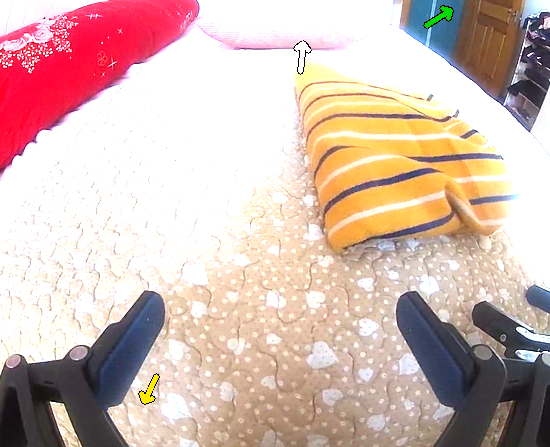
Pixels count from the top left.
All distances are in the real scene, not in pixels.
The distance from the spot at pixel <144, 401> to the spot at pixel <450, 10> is 364.7 cm.
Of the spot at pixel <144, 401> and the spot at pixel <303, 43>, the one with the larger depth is the spot at pixel <303, 43>.
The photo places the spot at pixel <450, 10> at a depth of 187.8 cm.
